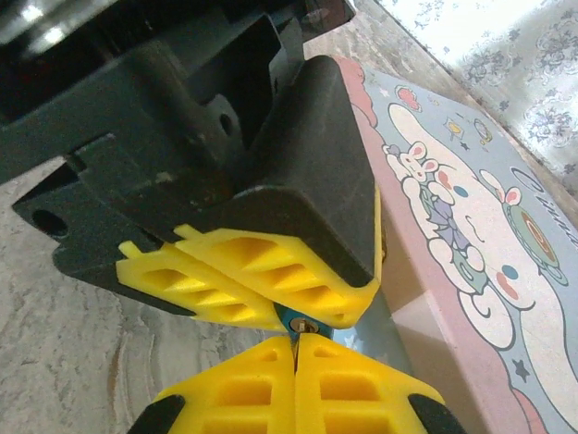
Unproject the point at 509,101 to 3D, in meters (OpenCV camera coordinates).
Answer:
(0.299, -0.157, 0.484)

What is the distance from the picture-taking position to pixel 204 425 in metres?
0.058

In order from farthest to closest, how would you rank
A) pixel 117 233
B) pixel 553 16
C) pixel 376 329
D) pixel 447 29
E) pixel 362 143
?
pixel 447 29
pixel 553 16
pixel 376 329
pixel 362 143
pixel 117 233

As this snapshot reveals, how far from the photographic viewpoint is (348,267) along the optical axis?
6.7cm

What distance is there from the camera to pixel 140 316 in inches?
5.24

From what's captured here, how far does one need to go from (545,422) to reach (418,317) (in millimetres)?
40

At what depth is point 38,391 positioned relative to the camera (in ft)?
0.353

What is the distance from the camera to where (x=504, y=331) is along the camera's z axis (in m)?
0.106

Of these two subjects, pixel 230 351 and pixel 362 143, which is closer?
pixel 362 143

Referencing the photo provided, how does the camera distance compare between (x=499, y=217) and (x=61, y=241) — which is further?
(x=499, y=217)

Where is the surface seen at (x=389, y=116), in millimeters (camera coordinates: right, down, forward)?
(43, -43, 154)

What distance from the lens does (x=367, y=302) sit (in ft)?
0.269

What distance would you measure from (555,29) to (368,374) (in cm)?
54.0

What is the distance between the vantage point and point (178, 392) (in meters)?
0.065

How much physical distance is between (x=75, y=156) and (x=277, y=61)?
0.045 metres

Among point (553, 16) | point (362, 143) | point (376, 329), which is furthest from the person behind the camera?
point (553, 16)

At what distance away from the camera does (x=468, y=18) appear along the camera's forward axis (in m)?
0.493

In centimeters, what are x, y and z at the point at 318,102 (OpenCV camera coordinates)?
(0.6, -2.2, 6.9)

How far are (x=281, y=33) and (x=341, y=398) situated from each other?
0.255ft

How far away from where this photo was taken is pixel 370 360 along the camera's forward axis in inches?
2.95

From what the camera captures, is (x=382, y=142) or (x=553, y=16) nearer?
(x=382, y=142)

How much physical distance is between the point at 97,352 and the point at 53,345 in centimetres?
1.3

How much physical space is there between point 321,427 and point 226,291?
0.035 metres
